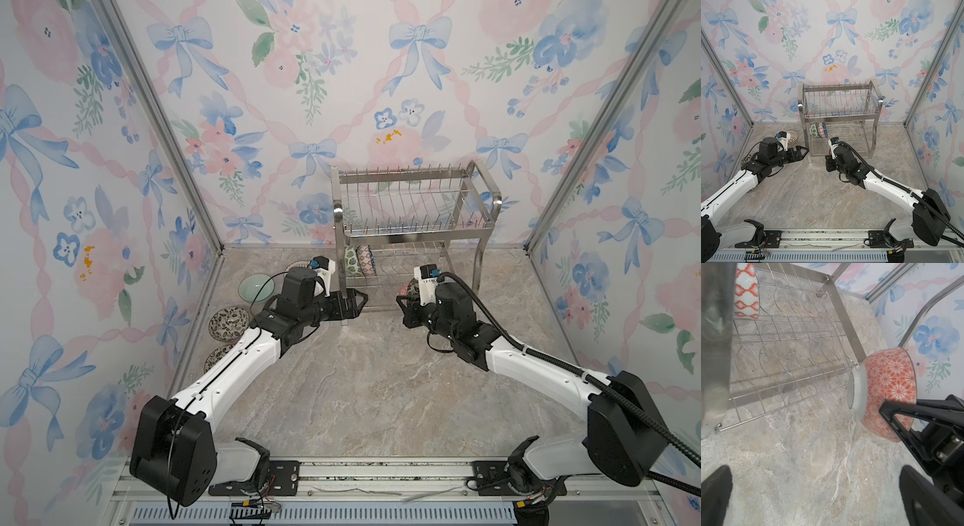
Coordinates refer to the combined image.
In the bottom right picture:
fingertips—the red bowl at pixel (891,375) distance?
around 13.6 cm
